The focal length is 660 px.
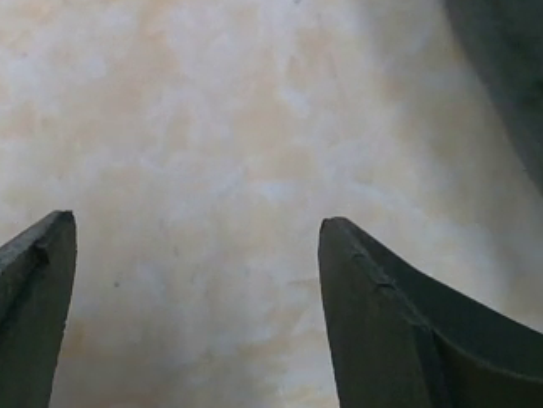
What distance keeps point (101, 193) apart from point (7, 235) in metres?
0.061

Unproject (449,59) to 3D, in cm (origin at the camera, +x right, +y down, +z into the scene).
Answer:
(10.6, -8.7, 39.8)

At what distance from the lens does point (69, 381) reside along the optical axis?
1.175 feet

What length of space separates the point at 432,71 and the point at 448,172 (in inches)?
2.48

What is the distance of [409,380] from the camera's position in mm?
92

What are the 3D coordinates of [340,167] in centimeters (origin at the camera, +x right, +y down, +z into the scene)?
(3.9, -2.2, 38.4)

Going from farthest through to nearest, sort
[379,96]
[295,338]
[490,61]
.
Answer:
[379,96] > [295,338] > [490,61]

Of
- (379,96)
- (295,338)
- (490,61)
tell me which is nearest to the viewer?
(490,61)

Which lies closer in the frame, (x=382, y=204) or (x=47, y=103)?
(x=382, y=204)

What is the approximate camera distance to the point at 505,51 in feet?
0.872

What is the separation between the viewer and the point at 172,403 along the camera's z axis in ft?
1.160

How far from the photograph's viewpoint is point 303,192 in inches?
15.00

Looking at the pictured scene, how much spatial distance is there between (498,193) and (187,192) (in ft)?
0.570

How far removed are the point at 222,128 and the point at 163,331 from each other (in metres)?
0.122

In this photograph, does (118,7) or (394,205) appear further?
(118,7)

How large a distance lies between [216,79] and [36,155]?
12.0 centimetres

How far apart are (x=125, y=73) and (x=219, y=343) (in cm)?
17.5

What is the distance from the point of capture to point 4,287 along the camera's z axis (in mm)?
101

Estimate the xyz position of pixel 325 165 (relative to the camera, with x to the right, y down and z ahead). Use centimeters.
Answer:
(3.0, -2.3, 38.5)

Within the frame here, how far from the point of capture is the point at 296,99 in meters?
0.395

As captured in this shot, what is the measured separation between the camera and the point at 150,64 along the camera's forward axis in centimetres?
40.6

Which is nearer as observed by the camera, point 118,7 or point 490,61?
point 490,61

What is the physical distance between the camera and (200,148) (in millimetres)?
390
